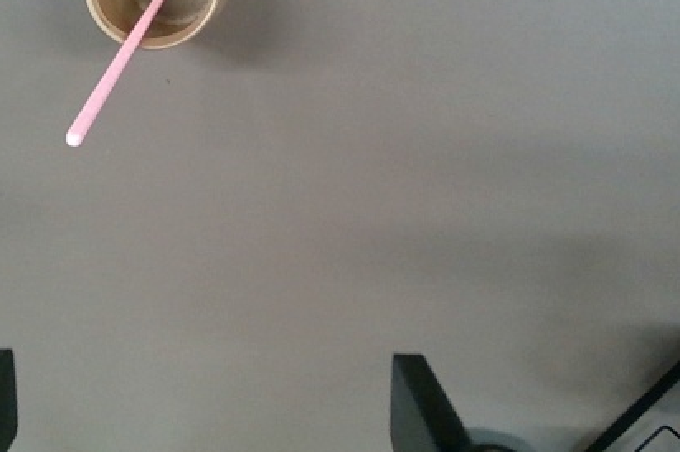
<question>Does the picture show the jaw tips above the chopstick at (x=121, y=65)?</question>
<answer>no</answer>
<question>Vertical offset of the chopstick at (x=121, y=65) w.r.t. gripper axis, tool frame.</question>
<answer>3.0 inches up</answer>
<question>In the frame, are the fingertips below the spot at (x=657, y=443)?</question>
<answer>no</answer>
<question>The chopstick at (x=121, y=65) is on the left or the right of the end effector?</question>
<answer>left</answer>
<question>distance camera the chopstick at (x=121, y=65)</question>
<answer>roughly 14.4 inches</answer>
